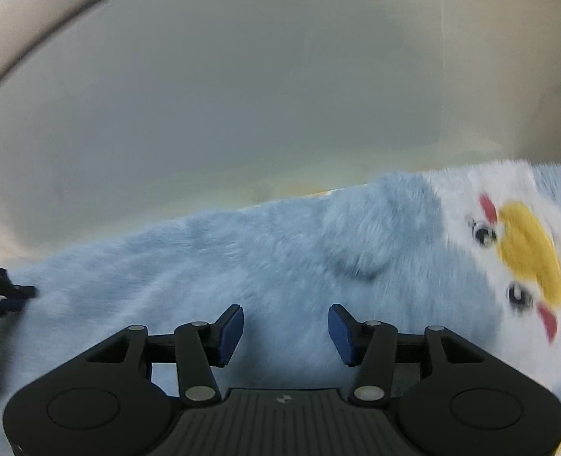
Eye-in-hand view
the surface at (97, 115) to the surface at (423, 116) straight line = 34 centimeters.
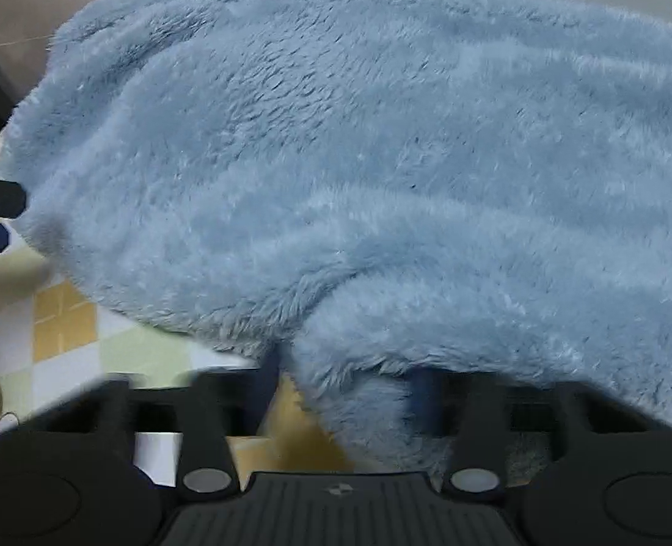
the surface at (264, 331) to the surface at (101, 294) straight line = 8 centimeters.
